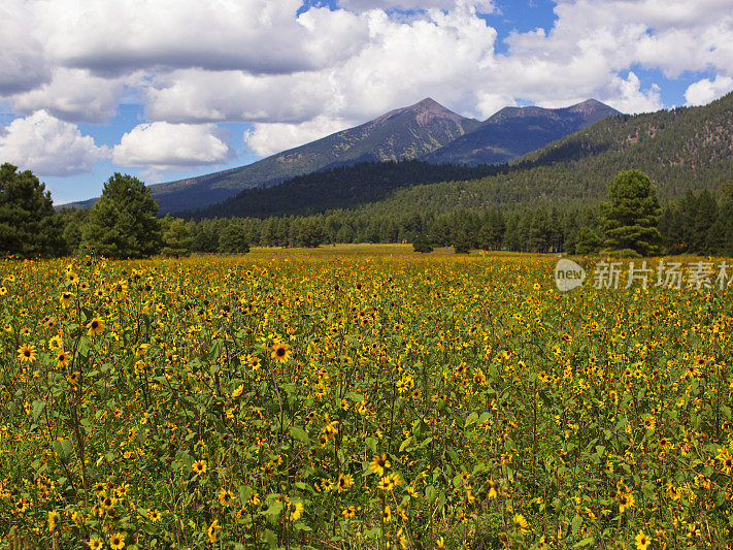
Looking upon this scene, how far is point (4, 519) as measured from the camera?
378 centimetres

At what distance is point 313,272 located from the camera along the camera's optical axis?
16.2m

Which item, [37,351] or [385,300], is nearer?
[37,351]

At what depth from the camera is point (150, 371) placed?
4965mm

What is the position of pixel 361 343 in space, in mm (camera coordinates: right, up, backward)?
(-48, -653, -4426)

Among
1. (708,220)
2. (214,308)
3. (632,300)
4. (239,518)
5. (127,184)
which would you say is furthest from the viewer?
(708,220)

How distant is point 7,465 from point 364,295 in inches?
256

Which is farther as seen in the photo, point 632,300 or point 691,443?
point 632,300

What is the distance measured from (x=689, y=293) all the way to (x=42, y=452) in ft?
43.7

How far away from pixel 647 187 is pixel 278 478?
60.6 metres

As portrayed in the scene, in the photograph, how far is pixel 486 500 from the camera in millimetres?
3663

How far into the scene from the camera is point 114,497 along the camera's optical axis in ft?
10.9

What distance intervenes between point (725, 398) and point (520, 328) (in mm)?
3369

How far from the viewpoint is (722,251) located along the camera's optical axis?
7044cm

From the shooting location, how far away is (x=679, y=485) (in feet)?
12.0

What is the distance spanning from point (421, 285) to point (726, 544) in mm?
11168

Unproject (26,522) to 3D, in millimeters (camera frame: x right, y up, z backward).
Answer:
(-2456, -1789, -3369)

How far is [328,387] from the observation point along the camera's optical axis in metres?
4.14

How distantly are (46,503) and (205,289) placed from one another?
5.97m

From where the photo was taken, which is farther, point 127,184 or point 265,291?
point 127,184

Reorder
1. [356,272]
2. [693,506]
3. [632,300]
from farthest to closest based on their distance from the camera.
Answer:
[356,272], [632,300], [693,506]

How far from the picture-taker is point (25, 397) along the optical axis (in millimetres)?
4963

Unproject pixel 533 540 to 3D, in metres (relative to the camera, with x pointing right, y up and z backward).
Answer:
(1.31, -2.08, -3.62)
